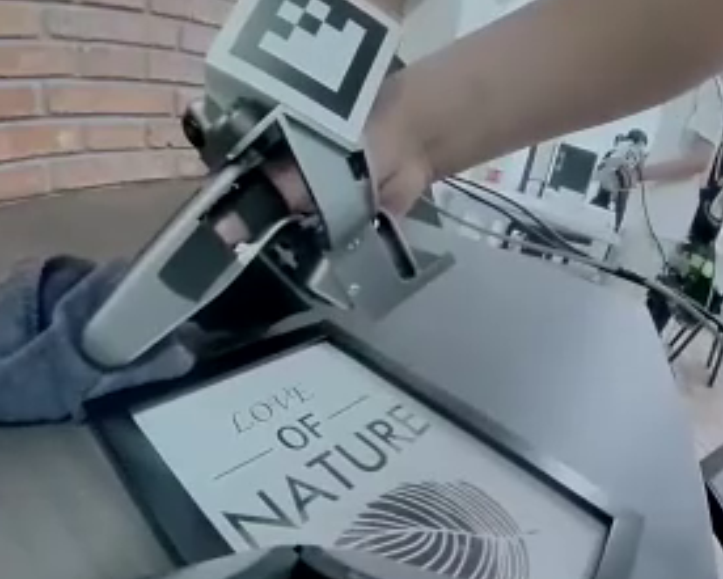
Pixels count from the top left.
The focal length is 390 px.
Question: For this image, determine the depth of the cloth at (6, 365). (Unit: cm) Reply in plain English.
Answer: 11.9 centimetres or so.

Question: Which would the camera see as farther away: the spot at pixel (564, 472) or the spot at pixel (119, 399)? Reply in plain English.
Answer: The spot at pixel (564, 472) is deeper.

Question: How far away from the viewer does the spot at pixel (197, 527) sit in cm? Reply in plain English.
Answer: 10.6 centimetres.

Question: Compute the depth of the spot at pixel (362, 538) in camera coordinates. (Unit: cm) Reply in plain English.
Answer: Looks like 12.0 centimetres.

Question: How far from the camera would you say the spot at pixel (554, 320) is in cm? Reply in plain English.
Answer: Estimated at 38.5 centimetres.

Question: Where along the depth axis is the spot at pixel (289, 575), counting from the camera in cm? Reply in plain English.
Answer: It's roughly 8.3 centimetres from the lens.

